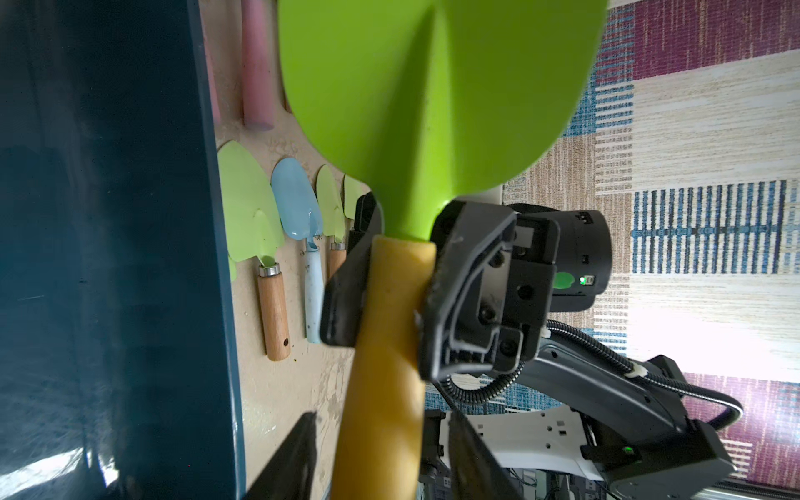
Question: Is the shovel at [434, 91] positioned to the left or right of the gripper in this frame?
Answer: I'd say right.

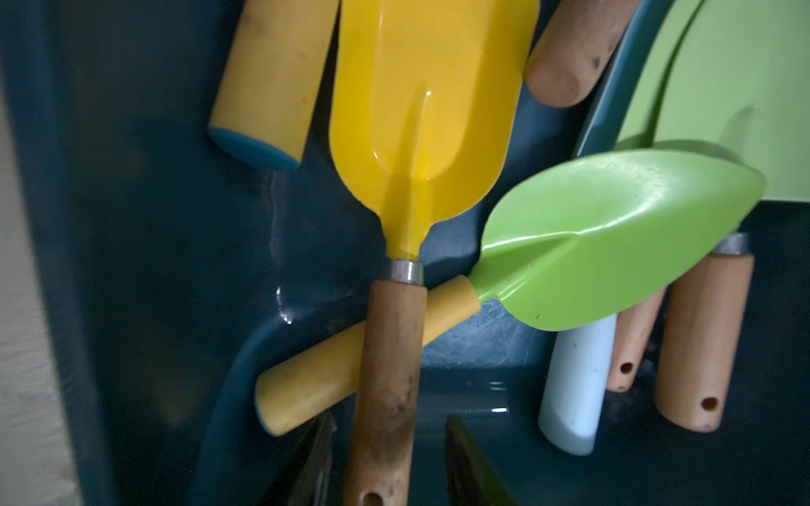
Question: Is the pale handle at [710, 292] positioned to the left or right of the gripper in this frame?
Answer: I'd say right.

